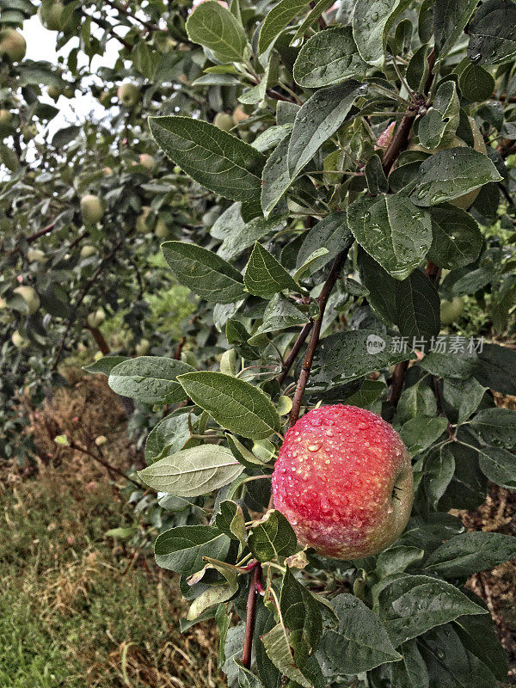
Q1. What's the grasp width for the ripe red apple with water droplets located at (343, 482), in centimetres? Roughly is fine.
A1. Looks like 7 centimeters.

